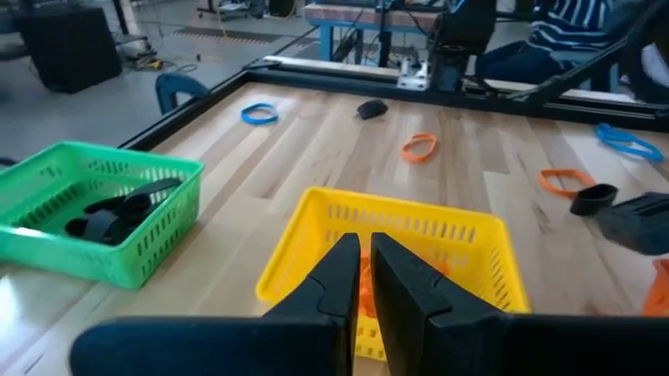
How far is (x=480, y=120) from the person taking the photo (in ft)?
1.768

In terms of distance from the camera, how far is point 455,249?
267 millimetres

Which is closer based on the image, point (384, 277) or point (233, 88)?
point (384, 277)

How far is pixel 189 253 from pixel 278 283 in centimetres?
11.7

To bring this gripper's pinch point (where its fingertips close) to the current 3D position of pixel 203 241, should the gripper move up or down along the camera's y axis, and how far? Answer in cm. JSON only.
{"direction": "down", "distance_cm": 2.6}

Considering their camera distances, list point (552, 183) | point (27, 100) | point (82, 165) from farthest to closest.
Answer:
point (27, 100), point (552, 183), point (82, 165)

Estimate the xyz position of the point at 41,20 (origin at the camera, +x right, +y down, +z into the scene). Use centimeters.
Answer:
(-228.1, -131.7, 259.1)

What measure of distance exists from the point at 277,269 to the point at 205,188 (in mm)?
192

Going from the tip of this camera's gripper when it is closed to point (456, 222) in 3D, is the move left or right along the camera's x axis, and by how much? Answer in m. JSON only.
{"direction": "right", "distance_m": 0.080}

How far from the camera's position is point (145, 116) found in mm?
2570

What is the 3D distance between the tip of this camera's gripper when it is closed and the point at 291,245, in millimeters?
129

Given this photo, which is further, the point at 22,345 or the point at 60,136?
the point at 60,136

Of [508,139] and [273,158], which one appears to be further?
[508,139]

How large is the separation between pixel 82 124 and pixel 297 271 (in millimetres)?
2884

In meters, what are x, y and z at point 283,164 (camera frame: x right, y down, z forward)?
(-0.064, -0.032, 0.409)

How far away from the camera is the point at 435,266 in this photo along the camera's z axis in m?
0.277

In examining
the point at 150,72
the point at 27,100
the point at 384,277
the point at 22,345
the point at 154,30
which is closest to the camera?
the point at 384,277

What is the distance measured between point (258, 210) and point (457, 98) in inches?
15.98

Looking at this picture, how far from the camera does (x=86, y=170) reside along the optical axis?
327 mm

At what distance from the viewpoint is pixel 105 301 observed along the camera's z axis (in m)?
0.245

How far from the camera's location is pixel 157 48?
3911 mm

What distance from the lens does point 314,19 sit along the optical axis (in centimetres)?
156.3

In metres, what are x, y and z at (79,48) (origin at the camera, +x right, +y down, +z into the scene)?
(-2.226, -1.234, 2.902)

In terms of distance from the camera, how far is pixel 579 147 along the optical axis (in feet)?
1.551

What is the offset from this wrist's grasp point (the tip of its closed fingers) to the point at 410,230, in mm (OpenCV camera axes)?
(48, 12, 158)

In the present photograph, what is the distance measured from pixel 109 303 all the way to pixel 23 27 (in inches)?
141.47

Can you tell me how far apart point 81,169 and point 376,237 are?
1.136ft
